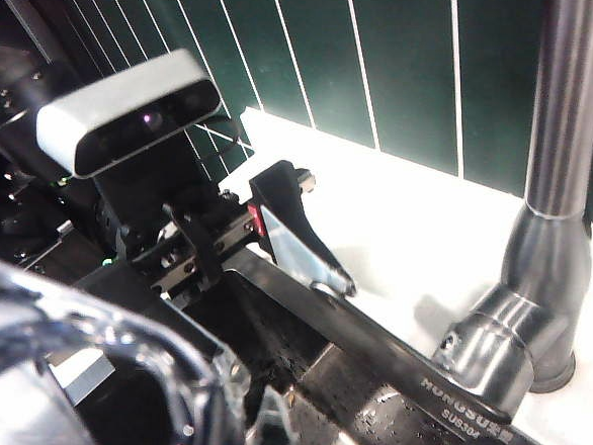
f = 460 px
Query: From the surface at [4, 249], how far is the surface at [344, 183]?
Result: 0.286 m
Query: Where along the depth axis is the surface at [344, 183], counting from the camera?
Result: 0.449 m
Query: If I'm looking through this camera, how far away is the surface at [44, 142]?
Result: 0.192 m
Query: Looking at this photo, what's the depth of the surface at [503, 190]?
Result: 0.319 m
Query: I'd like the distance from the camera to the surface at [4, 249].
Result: 0.282 m
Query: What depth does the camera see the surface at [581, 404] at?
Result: 0.268 m
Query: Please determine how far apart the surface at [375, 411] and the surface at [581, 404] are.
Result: 0.148 m
